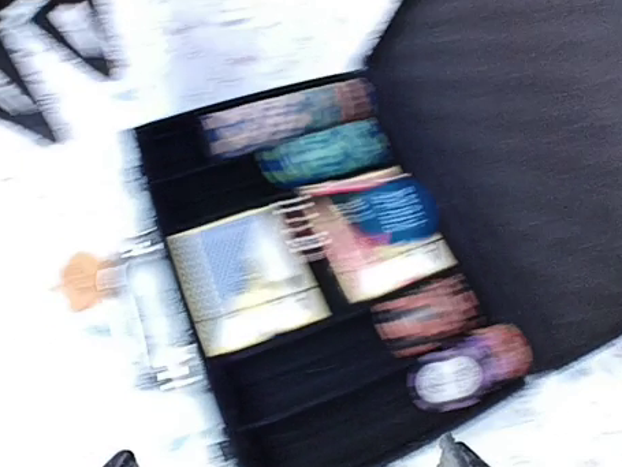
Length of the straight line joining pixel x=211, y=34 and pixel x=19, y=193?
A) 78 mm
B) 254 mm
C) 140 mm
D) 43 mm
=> B
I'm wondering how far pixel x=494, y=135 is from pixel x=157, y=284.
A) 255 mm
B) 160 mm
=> A
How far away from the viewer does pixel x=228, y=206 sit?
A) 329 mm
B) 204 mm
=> A
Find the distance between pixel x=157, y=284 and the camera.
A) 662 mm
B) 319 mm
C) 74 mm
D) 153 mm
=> B
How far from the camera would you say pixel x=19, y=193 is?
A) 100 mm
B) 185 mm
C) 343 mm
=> C
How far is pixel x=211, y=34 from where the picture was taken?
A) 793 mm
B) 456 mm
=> B
